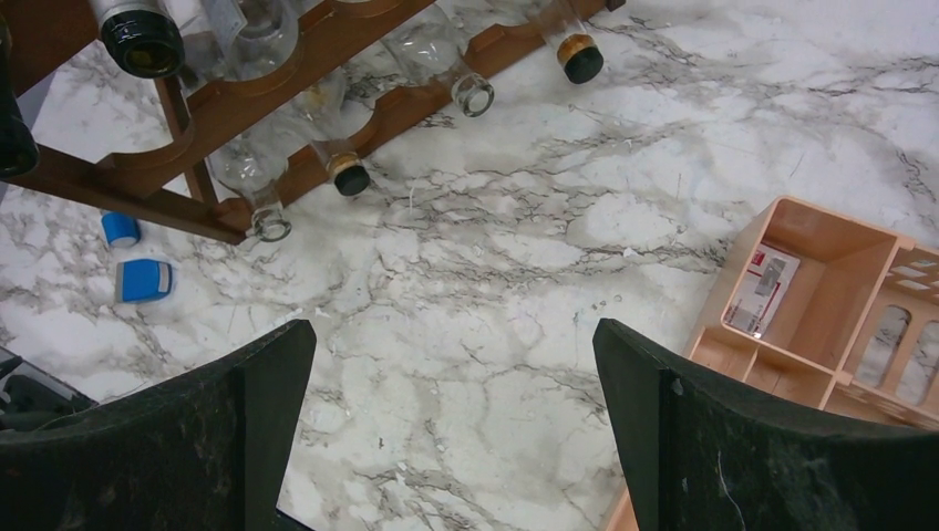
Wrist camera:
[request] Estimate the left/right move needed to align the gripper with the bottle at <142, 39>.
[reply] Left: 130 millimetres
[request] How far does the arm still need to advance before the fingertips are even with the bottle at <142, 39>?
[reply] ~116 millimetres
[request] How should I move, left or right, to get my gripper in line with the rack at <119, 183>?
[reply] Left
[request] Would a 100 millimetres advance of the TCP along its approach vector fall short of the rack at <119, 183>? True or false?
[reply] True
